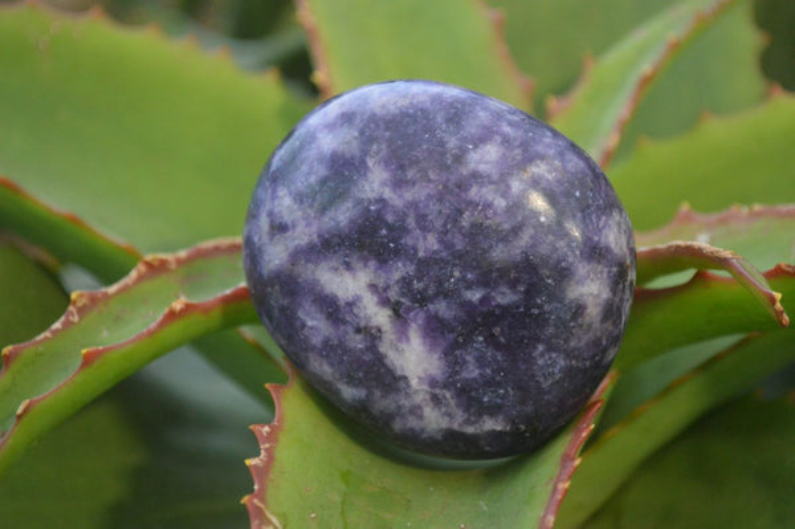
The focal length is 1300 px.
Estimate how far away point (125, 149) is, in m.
0.275
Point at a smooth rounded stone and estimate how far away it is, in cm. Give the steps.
Position in the image: (440, 267)
Edge pixels: (278, 147), (596, 383)
Apparent span = √((596 - 278)² + (383 - 147)²) = 396 px
Actual span ≈ 6.0 cm
Distance from the camera = focal length × actual span / apparent span = 1300 × 6.0 / 396 = 19.7 cm
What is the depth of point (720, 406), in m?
0.241
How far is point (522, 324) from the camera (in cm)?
19.5
